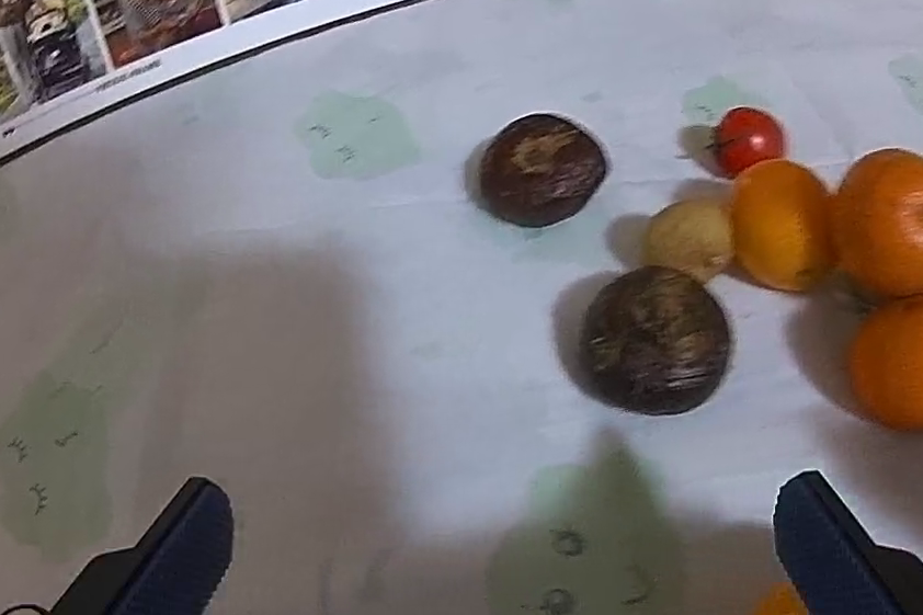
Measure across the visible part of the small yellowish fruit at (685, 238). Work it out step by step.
Physical span ≈ 2.6 cm
Edge pixels: (641, 238), (731, 238)
Span in pixels = 731 - 641 = 90 px
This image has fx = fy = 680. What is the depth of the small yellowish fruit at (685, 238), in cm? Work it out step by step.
Depth = focal length * physical span / span in pixels = 680 * 2.6 / 90 = 19.6 cm
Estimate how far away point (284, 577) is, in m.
0.143
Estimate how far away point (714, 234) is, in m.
0.184
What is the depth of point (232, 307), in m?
0.201
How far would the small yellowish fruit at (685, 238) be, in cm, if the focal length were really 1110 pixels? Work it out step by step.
Depth = focal length * physical span / span in pixels = 1110 * 2.6 / 90 = 32.1 cm
